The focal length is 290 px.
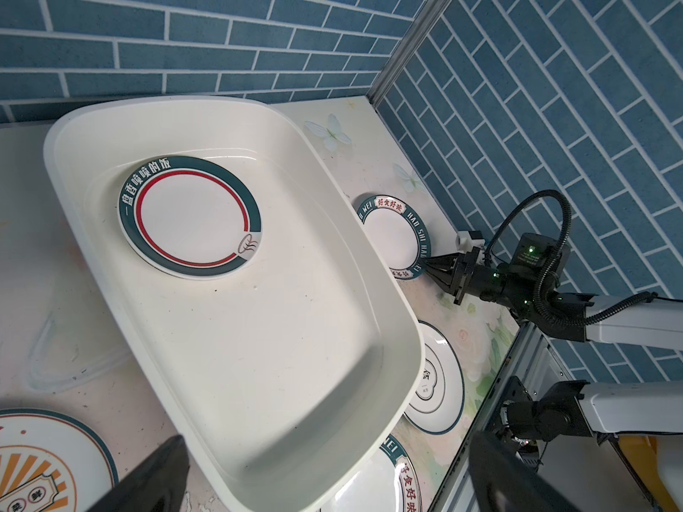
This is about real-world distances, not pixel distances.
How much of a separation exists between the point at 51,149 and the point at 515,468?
0.403 m

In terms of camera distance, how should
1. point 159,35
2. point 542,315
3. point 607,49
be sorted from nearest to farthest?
point 159,35, point 542,315, point 607,49

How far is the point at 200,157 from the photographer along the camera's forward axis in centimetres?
44.0

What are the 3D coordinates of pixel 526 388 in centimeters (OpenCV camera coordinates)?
(42.0, 28.5, 65.7)

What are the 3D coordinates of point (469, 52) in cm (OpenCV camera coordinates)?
(28.6, -42.7, 70.5)

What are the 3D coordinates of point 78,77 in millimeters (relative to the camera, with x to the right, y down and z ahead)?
(-337, -212, 368)

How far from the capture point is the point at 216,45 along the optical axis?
1.485ft

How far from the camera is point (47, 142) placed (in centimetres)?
26.9

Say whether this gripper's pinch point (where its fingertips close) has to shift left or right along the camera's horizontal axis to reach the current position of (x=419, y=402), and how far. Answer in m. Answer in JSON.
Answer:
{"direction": "right", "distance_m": 0.137}

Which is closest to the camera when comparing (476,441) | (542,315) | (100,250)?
(476,441)

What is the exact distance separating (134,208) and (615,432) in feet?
2.379

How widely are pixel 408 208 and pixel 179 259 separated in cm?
50.9

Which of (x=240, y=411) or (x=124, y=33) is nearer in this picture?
(x=240, y=411)

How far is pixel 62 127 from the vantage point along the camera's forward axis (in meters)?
0.281

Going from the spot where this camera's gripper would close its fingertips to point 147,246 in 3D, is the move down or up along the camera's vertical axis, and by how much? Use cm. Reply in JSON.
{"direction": "up", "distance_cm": 6.8}

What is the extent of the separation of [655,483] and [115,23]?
1.369m

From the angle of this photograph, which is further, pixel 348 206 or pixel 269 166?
pixel 269 166

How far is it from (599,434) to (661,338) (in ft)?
0.553

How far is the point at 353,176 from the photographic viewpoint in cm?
64.9

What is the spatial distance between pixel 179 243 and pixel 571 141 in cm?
75.9

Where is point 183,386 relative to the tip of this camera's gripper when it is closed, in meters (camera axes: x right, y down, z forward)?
(-0.174, 0.080, 0.217)

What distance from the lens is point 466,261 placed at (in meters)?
0.544

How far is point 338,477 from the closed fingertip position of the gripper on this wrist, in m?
0.244

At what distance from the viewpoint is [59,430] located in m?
0.241

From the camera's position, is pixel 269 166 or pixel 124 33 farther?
pixel 269 166

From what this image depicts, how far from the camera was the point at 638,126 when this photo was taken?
571mm

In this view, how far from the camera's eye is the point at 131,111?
1.097 feet
